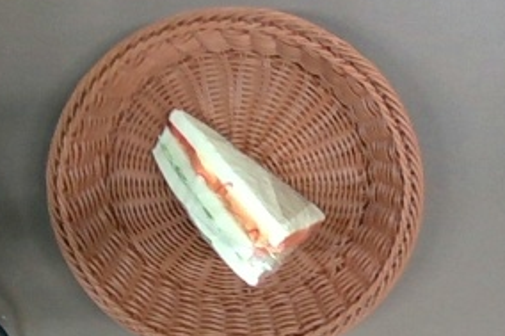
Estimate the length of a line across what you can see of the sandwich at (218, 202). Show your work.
Actual span ≈ 6.8 cm
Edges: (199, 228), (252, 159)
Span in the image = sqrt((252 - 199)^2 + (228 - 159)^2) = 87 px
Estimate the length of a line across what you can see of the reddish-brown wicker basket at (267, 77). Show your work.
Actual span ≈ 28.9 cm
Edges: (48, 185), (422, 185)
Span in the image = 422 - 48 = 374 px
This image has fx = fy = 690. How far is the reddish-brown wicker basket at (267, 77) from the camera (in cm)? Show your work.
Distance from the camera = focal length * actual span / span in the image = 690 * 28.9 / 374 = 53.3 cm
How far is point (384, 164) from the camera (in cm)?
54.7
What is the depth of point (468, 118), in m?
0.573
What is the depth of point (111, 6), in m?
0.551
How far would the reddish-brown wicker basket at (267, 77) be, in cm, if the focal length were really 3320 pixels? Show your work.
Distance from the camera = focal length * actual span / span in the image = 3320 * 28.9 / 374 = 256.5 cm
